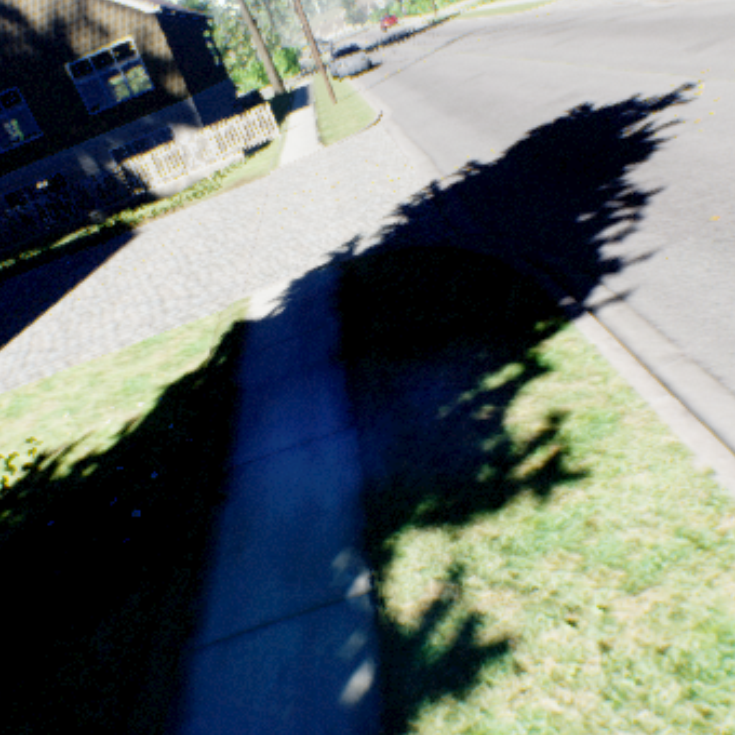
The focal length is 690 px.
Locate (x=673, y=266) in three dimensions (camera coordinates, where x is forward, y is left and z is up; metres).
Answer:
(6.22, -2.68, 0.91)

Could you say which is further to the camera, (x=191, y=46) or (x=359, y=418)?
(x=191, y=46)

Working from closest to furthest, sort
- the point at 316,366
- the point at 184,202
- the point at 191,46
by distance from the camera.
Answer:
the point at 316,366, the point at 184,202, the point at 191,46

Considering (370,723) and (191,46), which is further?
(191,46)

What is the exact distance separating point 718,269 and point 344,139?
14.3m

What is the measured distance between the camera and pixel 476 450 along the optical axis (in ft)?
15.6

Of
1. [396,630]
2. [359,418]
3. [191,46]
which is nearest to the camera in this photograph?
[396,630]

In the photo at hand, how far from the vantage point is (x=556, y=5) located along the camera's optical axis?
30.9 meters

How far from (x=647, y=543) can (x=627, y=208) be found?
503 cm

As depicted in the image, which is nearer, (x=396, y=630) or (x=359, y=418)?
(x=396, y=630)

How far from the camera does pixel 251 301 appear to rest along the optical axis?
9.23 metres

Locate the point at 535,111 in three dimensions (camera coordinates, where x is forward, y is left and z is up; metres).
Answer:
(13.53, -3.28, 5.10)

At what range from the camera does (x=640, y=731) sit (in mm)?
2874

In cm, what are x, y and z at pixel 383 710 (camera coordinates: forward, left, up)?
(333, -6, -157)

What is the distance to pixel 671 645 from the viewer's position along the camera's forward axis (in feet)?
10.3

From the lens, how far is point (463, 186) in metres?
10.6

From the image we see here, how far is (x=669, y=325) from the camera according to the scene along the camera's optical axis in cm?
546

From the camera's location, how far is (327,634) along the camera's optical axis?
3832 millimetres

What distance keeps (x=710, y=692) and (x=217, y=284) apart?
9.24m

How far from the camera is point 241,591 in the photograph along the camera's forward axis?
4358 millimetres

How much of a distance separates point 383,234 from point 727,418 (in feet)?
20.6

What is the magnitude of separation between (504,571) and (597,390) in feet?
5.43

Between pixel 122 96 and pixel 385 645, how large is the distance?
2796 inches
